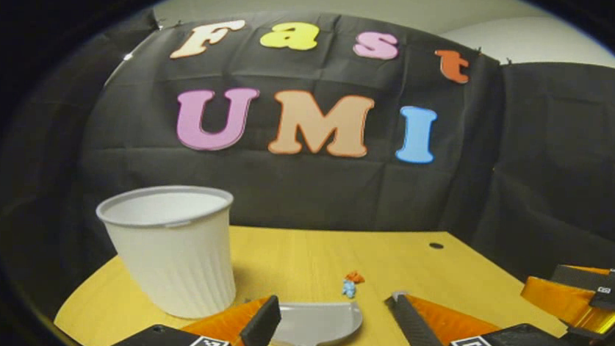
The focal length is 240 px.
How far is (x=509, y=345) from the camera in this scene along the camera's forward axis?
0.032 m

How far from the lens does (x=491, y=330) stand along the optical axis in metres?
0.050

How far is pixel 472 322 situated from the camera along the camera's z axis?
2.38 inches

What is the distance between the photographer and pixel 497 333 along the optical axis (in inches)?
1.65

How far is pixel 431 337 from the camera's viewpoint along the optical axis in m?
0.059

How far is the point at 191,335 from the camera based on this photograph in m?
0.061

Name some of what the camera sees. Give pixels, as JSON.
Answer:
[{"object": "white ribbed garbage bin", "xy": [164, 247]}, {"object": "wooden desk", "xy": [311, 256]}, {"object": "grey dustpan", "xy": [319, 323]}]
